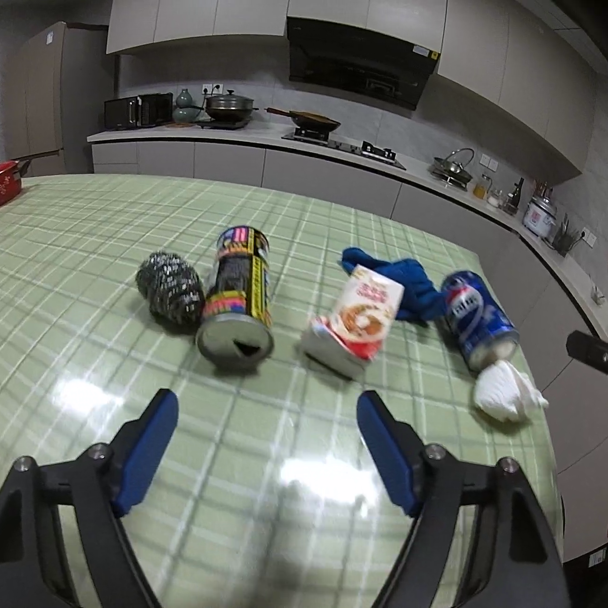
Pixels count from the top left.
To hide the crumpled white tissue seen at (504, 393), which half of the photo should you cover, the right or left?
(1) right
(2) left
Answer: 1
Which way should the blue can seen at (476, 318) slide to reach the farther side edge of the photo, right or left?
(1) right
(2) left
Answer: 2
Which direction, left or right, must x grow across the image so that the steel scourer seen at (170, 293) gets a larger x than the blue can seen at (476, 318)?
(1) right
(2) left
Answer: 2
